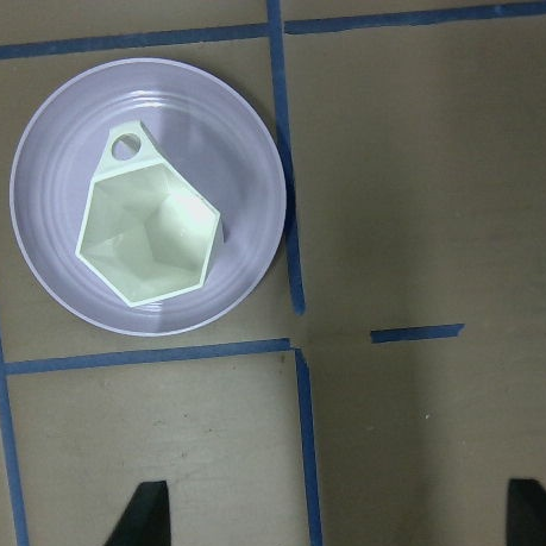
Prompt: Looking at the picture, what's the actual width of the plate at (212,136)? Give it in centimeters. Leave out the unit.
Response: 20.0

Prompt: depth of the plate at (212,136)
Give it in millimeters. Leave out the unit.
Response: 414

